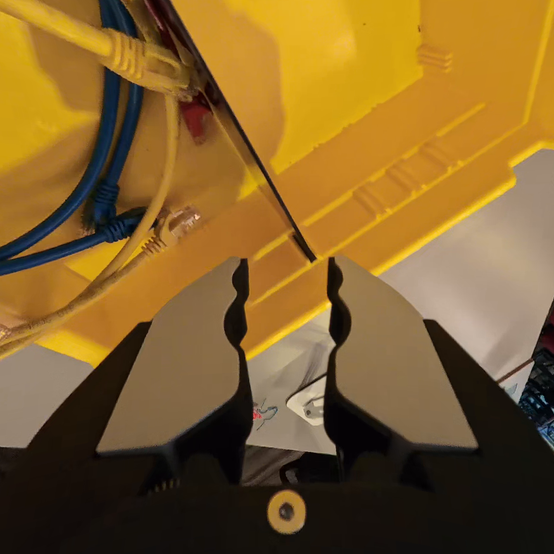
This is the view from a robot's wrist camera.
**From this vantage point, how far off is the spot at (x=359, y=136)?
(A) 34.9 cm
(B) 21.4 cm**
B

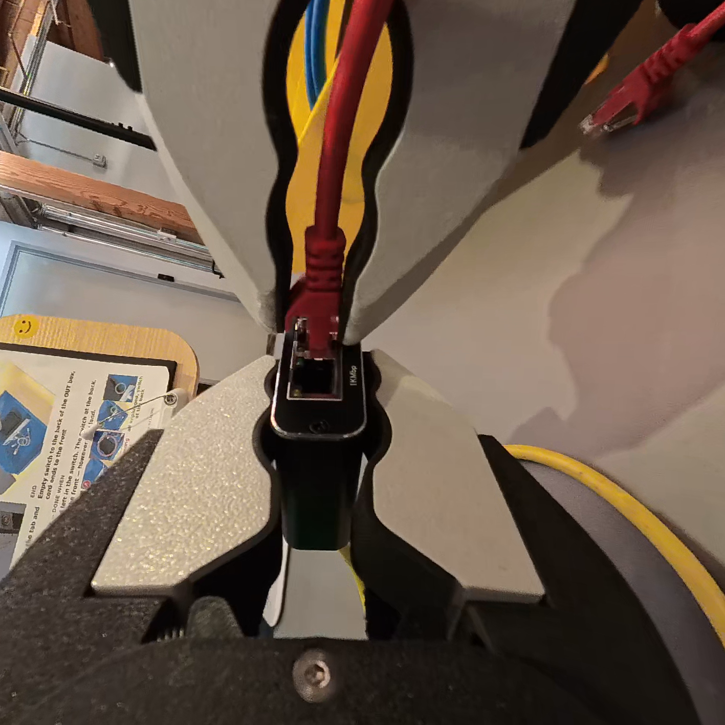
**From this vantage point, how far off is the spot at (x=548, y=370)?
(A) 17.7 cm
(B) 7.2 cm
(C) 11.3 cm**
A

